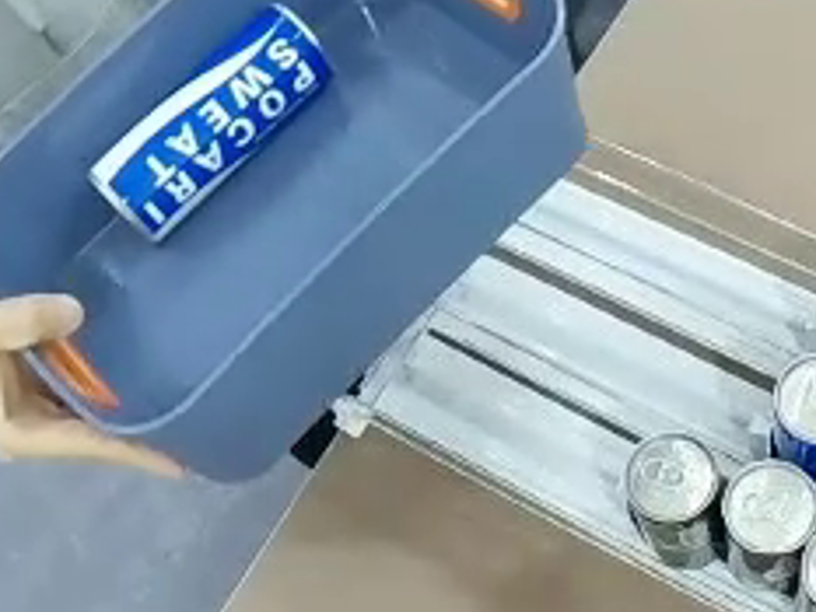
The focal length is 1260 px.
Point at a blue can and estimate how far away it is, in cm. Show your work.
Pixel: (264, 78)
Edges: (116, 212), (309, 34)
Apparent span = √((309 - 116)² + (212 - 34)²) = 263 px
True span ≈ 15.2 cm
Distance from the camera = focal length × true span / apparent span = 1260 × 15.2 / 263 = 72.8 cm
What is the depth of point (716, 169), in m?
0.88
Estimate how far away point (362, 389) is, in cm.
84.0
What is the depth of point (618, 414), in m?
0.81
